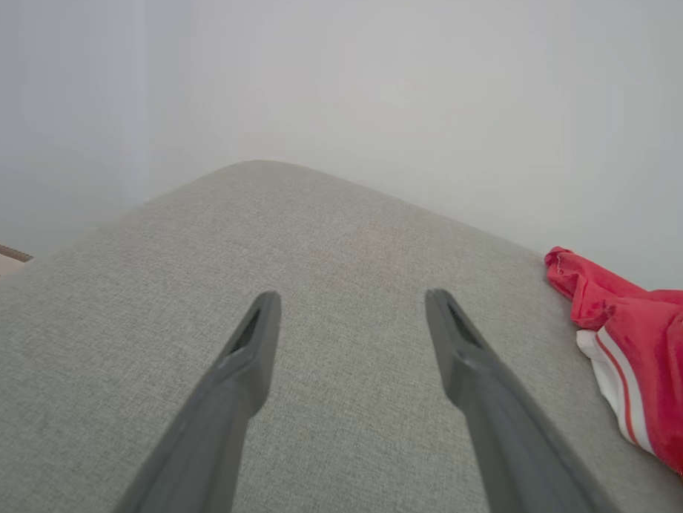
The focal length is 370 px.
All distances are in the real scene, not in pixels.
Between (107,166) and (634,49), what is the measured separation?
2.938 ft

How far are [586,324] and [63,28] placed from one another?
799 mm

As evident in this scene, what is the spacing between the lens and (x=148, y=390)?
0.705ft

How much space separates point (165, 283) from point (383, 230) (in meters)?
0.217

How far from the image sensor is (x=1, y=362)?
0.686 feet

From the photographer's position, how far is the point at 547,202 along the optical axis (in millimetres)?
581

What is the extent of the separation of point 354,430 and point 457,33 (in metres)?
0.524

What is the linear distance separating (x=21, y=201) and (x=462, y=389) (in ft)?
2.559

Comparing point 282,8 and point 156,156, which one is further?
point 156,156

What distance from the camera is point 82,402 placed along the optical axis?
0.201 m

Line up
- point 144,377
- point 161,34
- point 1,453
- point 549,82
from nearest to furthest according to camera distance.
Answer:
point 1,453
point 144,377
point 549,82
point 161,34

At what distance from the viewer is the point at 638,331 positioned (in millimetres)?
250

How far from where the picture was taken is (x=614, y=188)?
1.788 ft

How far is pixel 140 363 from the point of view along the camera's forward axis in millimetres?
227

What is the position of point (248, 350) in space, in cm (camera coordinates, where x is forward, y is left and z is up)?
(8.0, 2.0, -2.0)

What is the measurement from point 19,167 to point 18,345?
0.522 m

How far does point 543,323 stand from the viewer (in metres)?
0.310

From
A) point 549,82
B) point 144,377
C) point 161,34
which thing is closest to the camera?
point 144,377

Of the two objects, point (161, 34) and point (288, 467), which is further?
point (161, 34)

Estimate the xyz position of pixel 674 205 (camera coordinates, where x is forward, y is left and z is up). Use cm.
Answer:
(53.5, -52.3, 8.0)

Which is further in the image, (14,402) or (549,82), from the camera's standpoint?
(549,82)

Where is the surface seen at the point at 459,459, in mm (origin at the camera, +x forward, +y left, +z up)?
(210, -68, -118)

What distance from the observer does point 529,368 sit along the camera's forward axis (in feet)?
0.868
